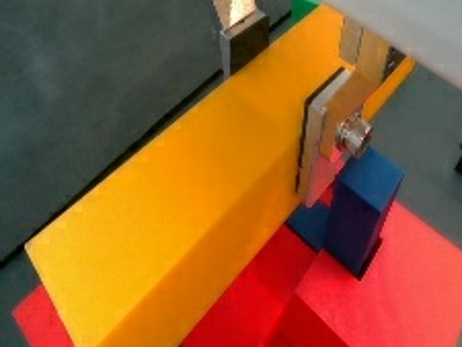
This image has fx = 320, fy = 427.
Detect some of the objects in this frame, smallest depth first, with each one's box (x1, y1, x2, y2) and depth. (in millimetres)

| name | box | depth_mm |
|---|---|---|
| blue block | [324, 148, 402, 277] | 183 |
| blue block | [287, 201, 329, 250] | 252 |

